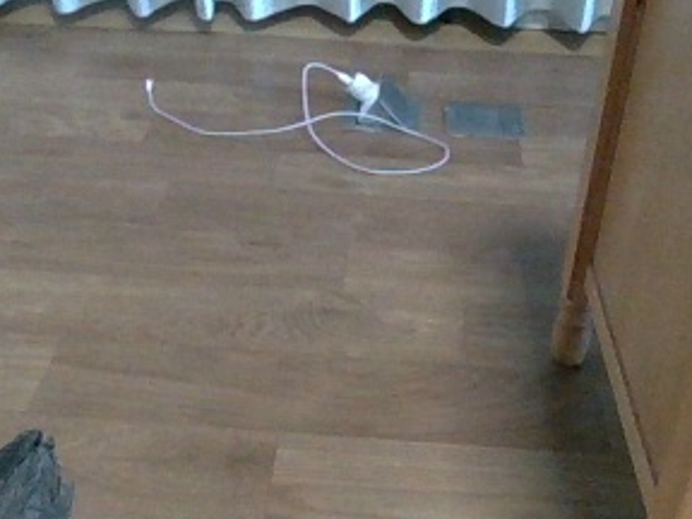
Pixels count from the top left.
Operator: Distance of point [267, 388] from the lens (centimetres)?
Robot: About 94.0 centimetres
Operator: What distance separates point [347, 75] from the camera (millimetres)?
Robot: About 1617 millimetres
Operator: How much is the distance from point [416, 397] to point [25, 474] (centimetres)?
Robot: About 86.1 centimetres
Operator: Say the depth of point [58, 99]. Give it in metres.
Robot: About 1.486 metres
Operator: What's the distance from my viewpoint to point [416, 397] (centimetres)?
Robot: About 93.6 centimetres
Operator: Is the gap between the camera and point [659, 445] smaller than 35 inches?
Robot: Yes
